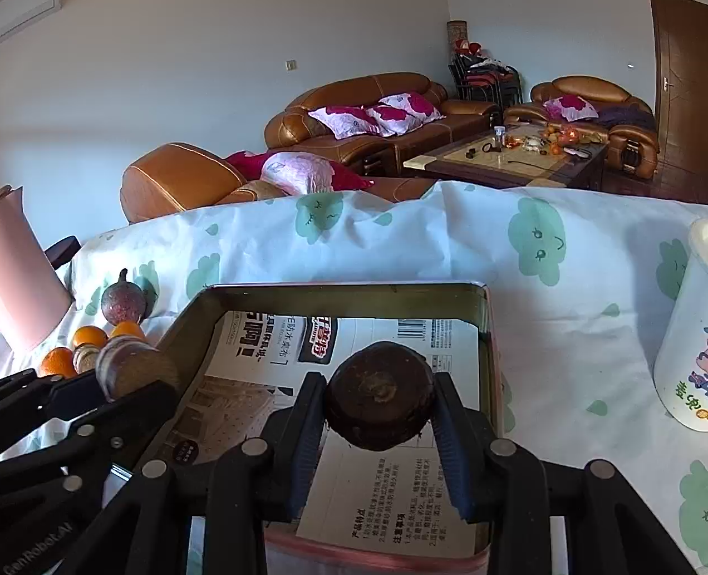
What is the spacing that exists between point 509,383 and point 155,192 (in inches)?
53.01

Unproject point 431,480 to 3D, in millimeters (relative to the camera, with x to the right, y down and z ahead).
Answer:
(36, 92, 142)

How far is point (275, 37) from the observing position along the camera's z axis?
218.8cm

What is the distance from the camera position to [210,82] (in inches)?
79.46

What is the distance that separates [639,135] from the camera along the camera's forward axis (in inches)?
75.81

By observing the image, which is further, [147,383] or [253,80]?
[253,80]

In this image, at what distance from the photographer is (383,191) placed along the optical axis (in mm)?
1459

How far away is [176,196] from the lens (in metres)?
1.074

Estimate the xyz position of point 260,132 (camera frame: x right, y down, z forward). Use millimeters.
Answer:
(-757, -1230, 2453)

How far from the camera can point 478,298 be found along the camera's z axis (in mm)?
191

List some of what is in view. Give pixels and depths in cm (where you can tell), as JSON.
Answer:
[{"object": "dark round fruit", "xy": [379, 403], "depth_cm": 10.1}, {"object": "open box", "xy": [488, 356]}, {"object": "table", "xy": [566, 267], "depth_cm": 20.9}]

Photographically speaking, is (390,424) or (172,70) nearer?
(390,424)

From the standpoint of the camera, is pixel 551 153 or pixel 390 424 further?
pixel 551 153

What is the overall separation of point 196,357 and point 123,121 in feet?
7.767

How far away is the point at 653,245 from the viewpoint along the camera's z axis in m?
0.181

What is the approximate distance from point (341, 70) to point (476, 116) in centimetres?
132.9

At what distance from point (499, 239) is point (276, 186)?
1.223 m

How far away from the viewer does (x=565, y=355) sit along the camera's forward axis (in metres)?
0.182
